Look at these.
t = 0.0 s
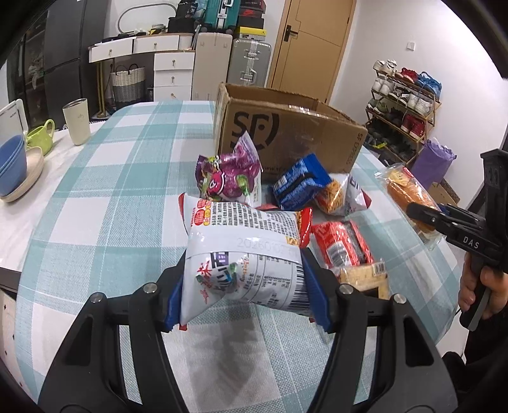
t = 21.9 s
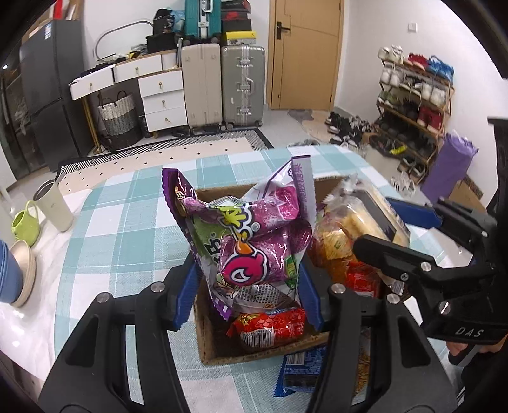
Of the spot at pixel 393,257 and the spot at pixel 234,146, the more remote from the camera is the spot at pixel 234,146.
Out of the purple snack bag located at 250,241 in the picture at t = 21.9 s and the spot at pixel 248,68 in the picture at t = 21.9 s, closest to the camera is the purple snack bag located at 250,241 in the picture at t = 21.9 s.
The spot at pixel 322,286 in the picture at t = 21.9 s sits 3.1 inches from the camera.
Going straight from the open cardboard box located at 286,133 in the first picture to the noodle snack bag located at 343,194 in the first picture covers 4.6 inches.
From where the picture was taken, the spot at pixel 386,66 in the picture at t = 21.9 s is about 49.4 inches away.
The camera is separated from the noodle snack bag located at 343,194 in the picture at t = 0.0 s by 10.0 inches.
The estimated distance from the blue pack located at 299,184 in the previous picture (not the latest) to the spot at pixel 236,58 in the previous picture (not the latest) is 74.0 inches.
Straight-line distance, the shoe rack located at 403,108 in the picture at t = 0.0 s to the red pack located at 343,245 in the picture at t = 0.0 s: 87.7 inches.
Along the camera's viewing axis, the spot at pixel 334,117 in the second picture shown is 85.8 inches out.
